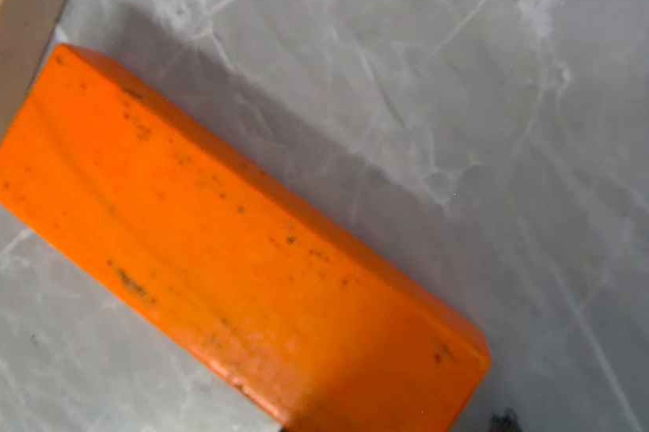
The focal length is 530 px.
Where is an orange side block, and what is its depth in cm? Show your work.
Position in the image: (238, 270)
Edge pixels: (19, 112), (448, 429)
Size in the image = √((448 − 19)² + (429 − 112)²) = 533 px
Actual size ≈ 9.0 cm
Depth = focal length × actual size ÷ size in the image = 530 × 9.0 ÷ 533 = 8.9 cm
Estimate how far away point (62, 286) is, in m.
0.109
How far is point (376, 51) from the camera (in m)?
0.103
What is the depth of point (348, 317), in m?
0.088
